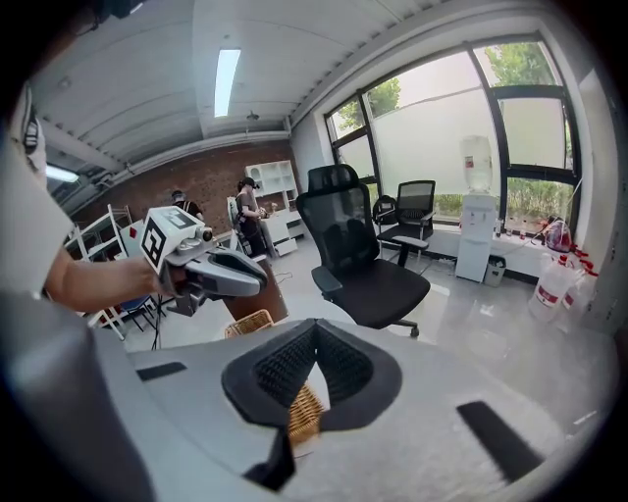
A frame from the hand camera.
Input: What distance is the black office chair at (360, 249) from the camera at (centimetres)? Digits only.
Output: 100.5
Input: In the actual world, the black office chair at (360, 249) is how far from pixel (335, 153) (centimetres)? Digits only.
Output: 263.6
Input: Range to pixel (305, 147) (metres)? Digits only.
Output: 2.971
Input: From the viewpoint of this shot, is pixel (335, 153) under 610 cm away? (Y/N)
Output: Y.
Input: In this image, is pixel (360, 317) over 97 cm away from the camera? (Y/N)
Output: N.
